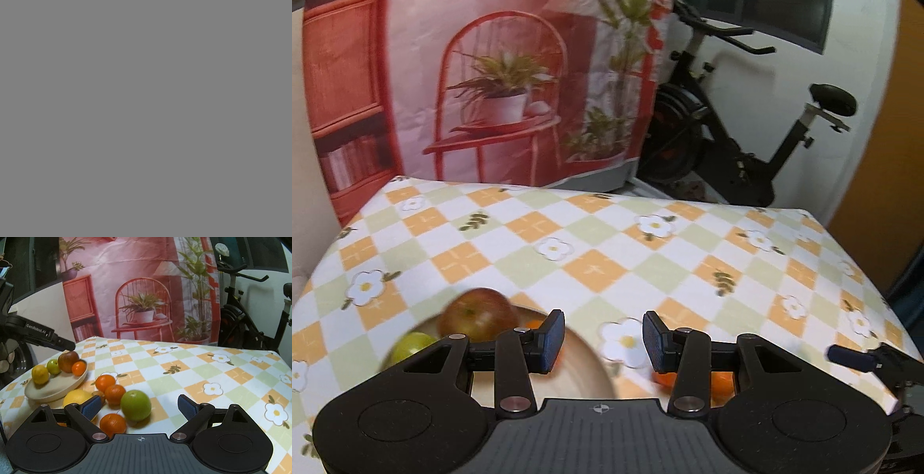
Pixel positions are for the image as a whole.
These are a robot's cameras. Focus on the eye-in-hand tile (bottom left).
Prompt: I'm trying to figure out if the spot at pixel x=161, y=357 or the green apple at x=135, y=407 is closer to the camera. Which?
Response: green apple at x=135, y=407

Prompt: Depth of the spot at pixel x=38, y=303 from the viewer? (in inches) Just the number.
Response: 36.8

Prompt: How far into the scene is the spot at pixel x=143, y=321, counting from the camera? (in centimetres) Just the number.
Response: 95.8

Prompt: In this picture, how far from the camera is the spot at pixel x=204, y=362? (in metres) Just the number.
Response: 0.318

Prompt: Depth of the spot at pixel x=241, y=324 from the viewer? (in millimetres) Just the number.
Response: 911

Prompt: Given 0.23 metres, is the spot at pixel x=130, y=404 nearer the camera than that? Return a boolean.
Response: True

